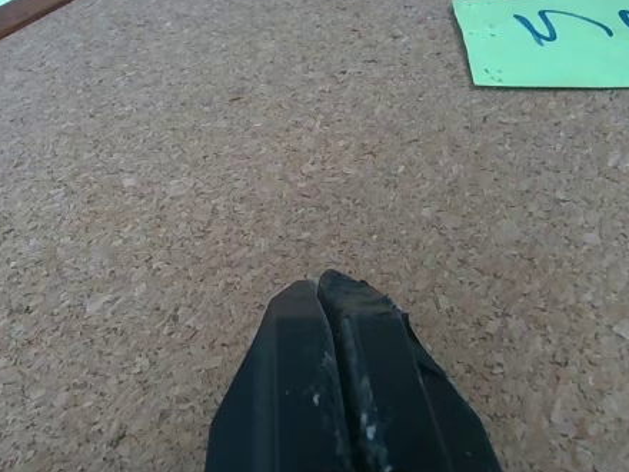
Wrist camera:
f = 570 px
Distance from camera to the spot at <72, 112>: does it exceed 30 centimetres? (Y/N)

N

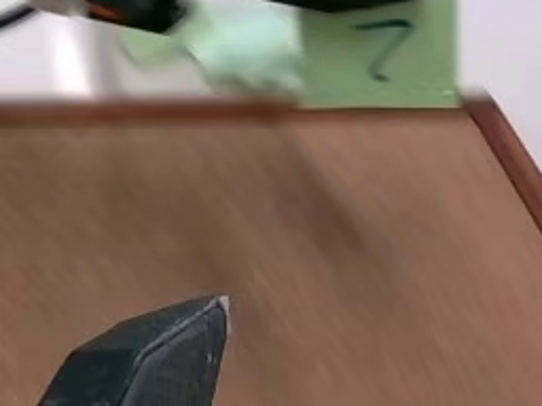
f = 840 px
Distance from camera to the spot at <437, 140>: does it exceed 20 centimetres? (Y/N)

Y

